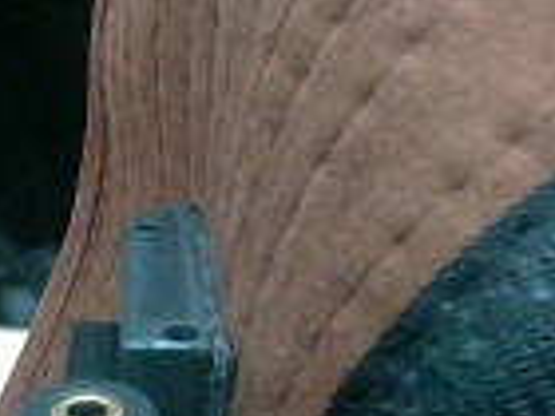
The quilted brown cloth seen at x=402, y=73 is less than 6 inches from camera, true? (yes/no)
yes
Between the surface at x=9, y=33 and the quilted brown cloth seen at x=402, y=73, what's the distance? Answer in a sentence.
The distance separating the surface at x=9, y=33 and the quilted brown cloth seen at x=402, y=73 is roughly 53.0 inches.
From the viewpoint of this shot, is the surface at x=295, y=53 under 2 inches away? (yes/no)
no
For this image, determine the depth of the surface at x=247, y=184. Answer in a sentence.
Looking through the camera, the surface at x=247, y=184 is about 3.6 inches away.
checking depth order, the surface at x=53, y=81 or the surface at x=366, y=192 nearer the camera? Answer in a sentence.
In the comparison between the surface at x=53, y=81 and the surface at x=366, y=192, the closer to the camera is the surface at x=366, y=192.
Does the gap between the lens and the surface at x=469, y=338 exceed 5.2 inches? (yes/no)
no
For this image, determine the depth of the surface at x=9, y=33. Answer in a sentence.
The surface at x=9, y=33 lies at roughly 52.1 inches from the camera.
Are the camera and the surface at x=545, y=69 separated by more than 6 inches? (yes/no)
no
